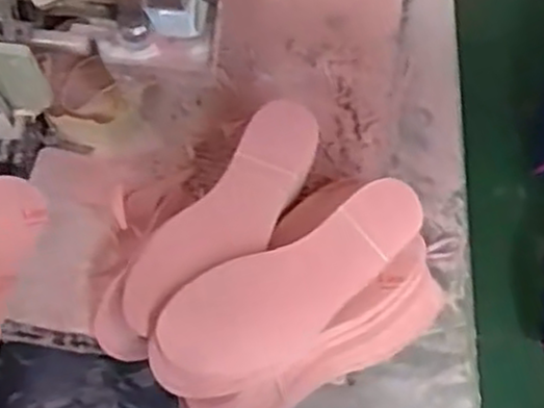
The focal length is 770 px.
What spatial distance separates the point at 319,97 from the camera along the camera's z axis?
2.252ft

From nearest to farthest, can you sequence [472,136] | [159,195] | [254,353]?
[254,353], [159,195], [472,136]

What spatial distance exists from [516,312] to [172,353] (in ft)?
1.033

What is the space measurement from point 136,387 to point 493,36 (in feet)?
1.566

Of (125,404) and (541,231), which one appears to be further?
(541,231)

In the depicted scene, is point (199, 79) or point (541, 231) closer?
point (199, 79)

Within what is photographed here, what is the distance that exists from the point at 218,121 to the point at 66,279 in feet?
0.626

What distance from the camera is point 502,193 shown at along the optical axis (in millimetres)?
709

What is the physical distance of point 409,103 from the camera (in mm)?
709

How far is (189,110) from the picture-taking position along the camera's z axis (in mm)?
693

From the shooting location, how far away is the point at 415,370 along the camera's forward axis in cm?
62.4

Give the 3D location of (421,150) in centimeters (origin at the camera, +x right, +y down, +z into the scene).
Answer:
(13.5, -4.8, 69.6)

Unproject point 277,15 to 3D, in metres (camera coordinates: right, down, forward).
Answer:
(0.005, -0.174, 0.714)

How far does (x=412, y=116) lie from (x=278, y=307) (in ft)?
0.838

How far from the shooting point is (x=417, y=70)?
724 mm

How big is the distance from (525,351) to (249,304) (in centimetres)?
26.5

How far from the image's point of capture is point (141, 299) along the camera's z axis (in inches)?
21.46

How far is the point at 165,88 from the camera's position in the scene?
0.687 metres

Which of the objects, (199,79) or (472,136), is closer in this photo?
(199,79)

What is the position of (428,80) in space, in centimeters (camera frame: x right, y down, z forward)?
(14.7, -11.6, 72.8)

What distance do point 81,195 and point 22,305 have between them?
0.105 meters

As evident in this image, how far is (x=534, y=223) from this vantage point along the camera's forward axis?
0.688 m

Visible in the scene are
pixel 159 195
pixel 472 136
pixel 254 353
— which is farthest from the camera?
pixel 472 136
